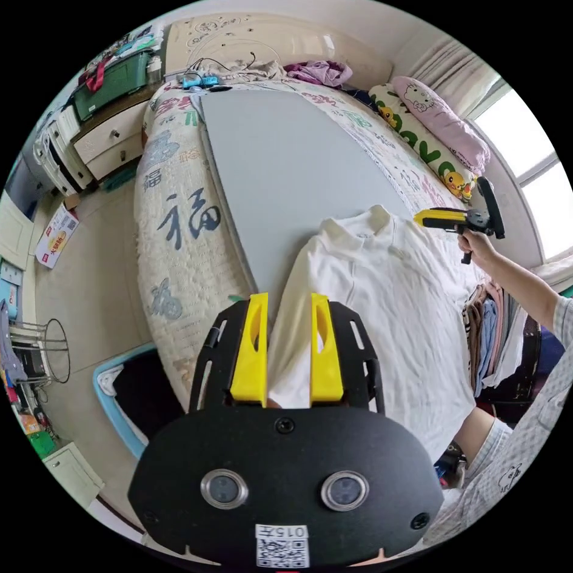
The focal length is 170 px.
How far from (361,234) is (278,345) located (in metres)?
0.244

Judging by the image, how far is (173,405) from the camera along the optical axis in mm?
304

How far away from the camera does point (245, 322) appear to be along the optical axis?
0.094m

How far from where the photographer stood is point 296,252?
258 mm

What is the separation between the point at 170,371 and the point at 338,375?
267 millimetres

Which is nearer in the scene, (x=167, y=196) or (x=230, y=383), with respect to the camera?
(x=230, y=383)

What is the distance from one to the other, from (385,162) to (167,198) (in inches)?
26.40

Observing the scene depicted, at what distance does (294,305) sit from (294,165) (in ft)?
0.981

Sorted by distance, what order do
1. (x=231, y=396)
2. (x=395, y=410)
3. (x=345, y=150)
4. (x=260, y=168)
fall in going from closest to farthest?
(x=231, y=396), (x=395, y=410), (x=260, y=168), (x=345, y=150)

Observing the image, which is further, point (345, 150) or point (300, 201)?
point (345, 150)

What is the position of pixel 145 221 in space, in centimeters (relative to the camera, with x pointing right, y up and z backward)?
(-26.9, 12.6, -24.5)

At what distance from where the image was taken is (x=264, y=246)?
0.251 meters

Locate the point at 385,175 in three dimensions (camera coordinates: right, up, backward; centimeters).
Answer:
(30.6, 34.8, -41.1)

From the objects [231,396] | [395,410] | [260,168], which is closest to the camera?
[231,396]

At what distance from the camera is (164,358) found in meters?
0.213

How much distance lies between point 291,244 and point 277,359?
0.553 feet

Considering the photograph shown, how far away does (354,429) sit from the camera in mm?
41

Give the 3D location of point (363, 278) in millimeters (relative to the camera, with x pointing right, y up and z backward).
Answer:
(127, 14, -263)

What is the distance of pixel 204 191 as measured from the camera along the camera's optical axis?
273 mm

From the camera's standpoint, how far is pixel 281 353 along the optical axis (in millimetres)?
209

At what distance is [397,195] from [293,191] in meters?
0.336

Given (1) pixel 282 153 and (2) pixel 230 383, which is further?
(1) pixel 282 153

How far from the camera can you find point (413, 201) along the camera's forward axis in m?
0.418
